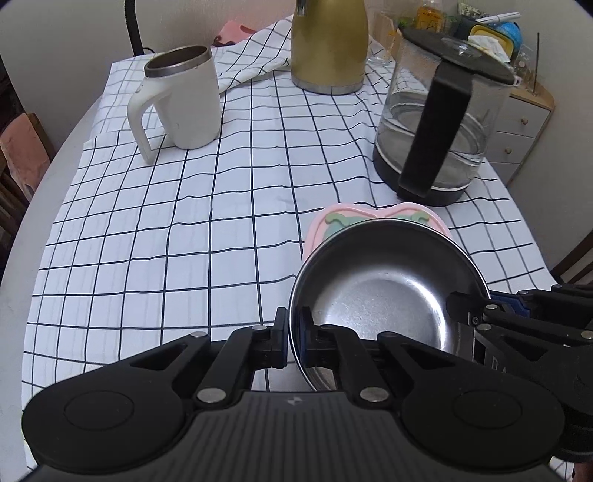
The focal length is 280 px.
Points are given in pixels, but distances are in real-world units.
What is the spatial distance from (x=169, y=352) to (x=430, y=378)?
79 mm

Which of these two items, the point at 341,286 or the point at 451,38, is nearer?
the point at 341,286

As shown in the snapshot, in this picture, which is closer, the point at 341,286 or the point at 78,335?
the point at 341,286

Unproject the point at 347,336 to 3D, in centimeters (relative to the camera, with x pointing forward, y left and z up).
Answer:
(9.7, -2.0, -3.3)

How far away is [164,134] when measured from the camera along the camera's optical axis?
0.384m

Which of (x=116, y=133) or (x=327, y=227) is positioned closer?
(x=327, y=227)

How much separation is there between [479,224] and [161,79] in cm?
42.5

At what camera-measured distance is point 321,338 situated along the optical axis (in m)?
0.107

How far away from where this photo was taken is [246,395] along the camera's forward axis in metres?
0.060

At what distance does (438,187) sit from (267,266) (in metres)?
0.212

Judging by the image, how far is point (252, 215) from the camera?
29.6cm

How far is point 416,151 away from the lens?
198mm

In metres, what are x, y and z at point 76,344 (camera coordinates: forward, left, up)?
(0.215, 0.233, -0.105)

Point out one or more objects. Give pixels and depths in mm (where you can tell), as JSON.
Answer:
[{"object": "pink plate", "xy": [373, 213]}, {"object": "checked cloth", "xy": [185, 230], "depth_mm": 288}, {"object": "white mug", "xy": [181, 101], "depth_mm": 289}]

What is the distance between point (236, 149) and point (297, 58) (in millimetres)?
227

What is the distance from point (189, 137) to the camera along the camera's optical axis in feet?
1.134

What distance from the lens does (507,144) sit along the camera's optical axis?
674mm

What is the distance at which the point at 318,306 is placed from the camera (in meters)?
0.164
